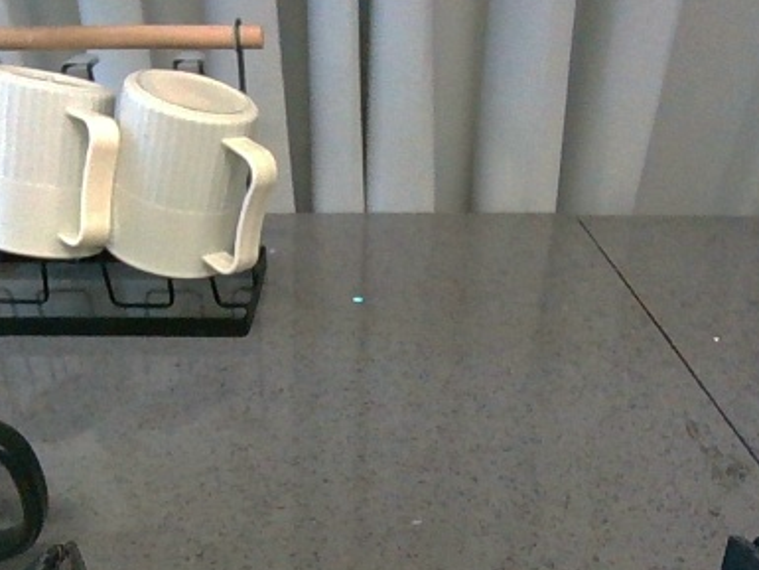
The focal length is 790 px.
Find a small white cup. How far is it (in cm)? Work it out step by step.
Pixel: (46, 154)
Edge pixels: (36, 257), (50, 74)
Size in the image = √((50 − 36)² + (257 − 74)²) = 184 px
Real size ≈ 10.2 cm
Depth = focal length × real size ÷ size in the image = 790 × 10.2 ÷ 184 = 43.8 cm
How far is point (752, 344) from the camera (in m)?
0.479
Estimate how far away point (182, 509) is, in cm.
35.5
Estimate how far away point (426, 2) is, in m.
0.627
